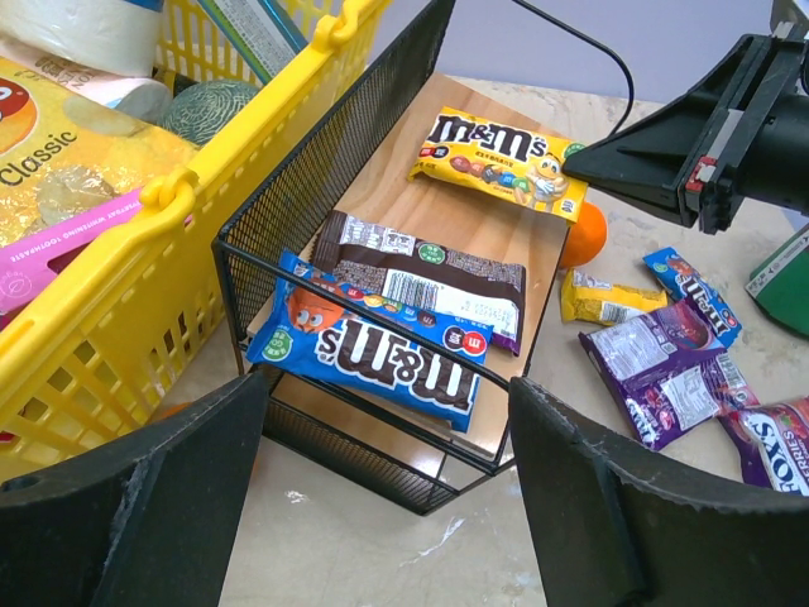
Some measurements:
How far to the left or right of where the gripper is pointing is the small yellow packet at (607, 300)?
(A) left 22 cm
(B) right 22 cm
(B) right 22 cm
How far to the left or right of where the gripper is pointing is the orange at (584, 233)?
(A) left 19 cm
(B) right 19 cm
(B) right 19 cm
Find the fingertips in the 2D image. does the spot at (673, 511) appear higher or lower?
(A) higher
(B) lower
(B) lower
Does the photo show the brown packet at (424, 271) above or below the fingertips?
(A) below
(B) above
(B) above
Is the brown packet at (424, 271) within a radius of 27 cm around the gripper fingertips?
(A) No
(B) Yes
(B) Yes
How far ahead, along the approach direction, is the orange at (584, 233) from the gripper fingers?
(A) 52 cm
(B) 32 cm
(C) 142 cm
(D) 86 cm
(B) 32 cm
